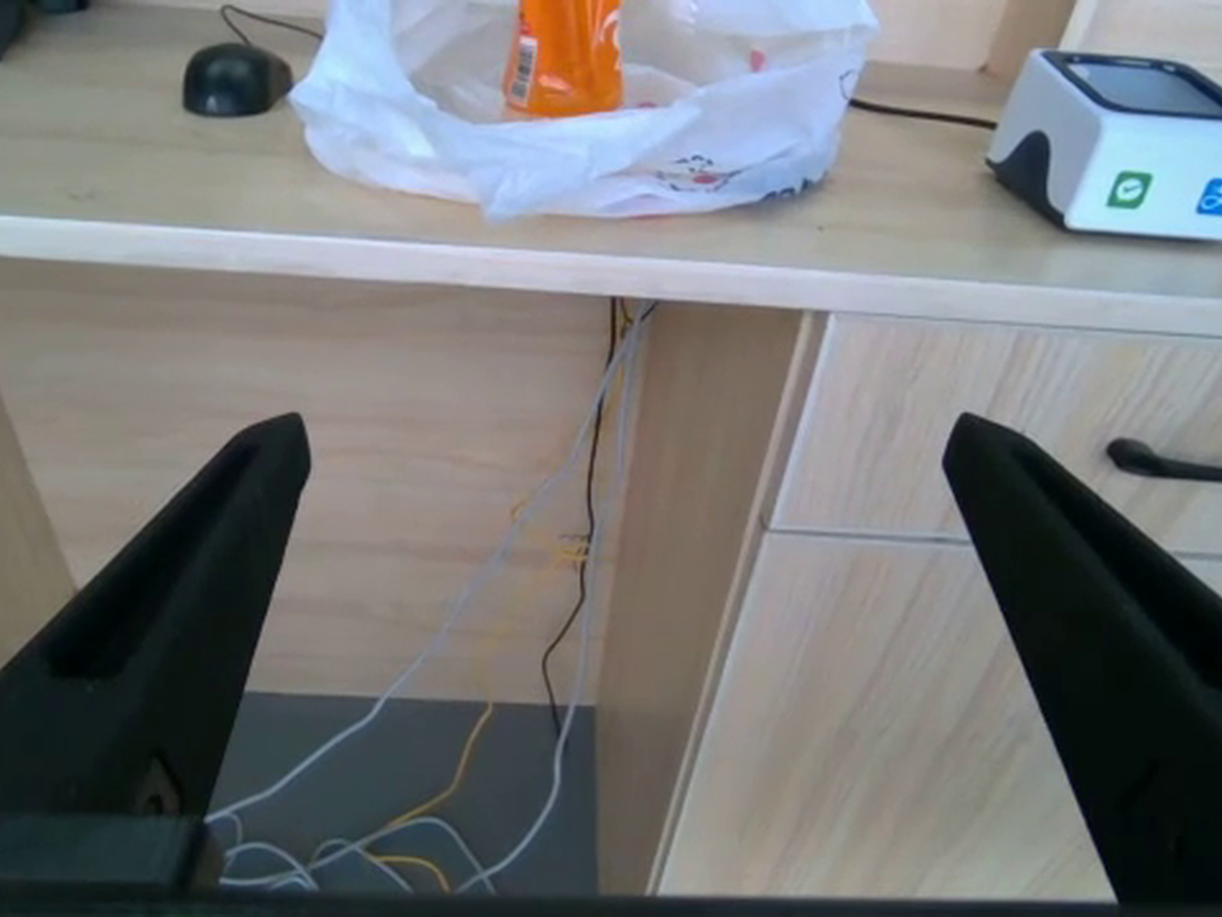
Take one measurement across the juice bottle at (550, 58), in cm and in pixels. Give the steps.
Physical size ≈ 6.1 cm
Endpoints: (510, 58), (619, 58)
Apparent size = 619 - 510 = 109 px
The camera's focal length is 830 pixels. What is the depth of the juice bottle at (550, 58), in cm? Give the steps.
Depth = focal length × physical size / apparent size = 830 × 6.1 / 109 = 46.4 cm
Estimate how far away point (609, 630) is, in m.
1.088
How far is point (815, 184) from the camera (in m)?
0.453
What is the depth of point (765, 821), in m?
0.627
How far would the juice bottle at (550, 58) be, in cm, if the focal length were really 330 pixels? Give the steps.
Depth = focal length × physical size / apparent size = 330 × 6.1 / 109 = 18.5 cm
